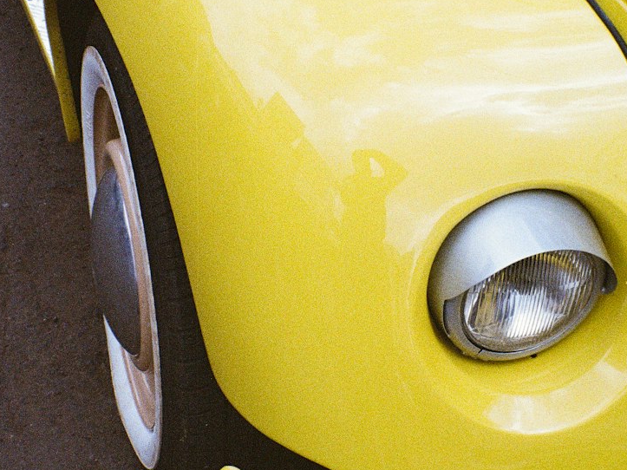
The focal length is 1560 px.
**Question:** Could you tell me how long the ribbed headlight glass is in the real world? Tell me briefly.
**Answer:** Roughly 0.15 m at its longest.

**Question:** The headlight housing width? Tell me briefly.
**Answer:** That'd be about 0.18 m.

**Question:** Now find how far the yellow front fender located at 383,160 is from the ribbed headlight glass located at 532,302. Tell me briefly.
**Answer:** About 0.20 m apart.

